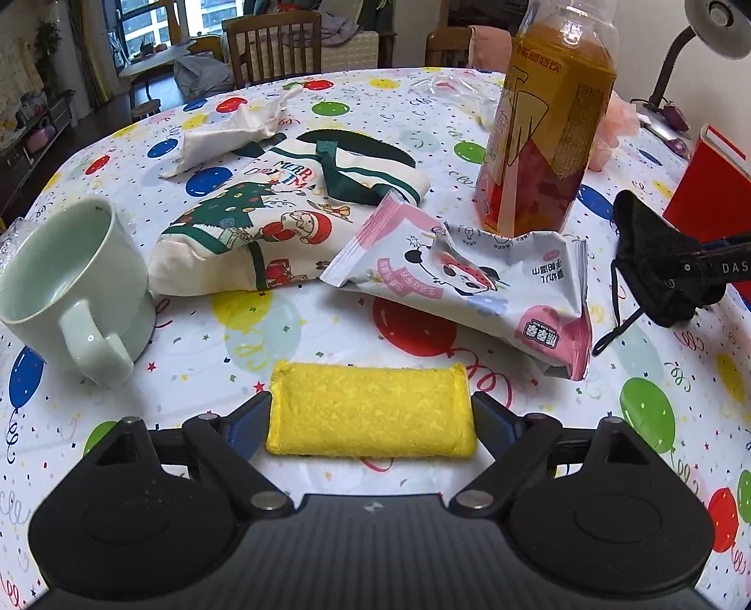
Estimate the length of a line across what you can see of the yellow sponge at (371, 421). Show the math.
Real size ≈ 3.8 cm
Opposite edges: (371, 458), (372, 368)
Size in the image = sqrt((372 - 371)^2 + (458 - 368)^2) = 90 px
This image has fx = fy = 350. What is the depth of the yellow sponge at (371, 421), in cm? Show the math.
Distance = focal length * real size / size in the image = 350 * 3.8 / 90 = 14.8 cm
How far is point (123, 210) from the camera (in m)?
0.24
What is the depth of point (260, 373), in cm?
16.4
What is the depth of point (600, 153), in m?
0.29
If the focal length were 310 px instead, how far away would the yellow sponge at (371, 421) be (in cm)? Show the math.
Distance = focal length * real size / size in the image = 310 * 3.8 / 90 = 13.1 cm
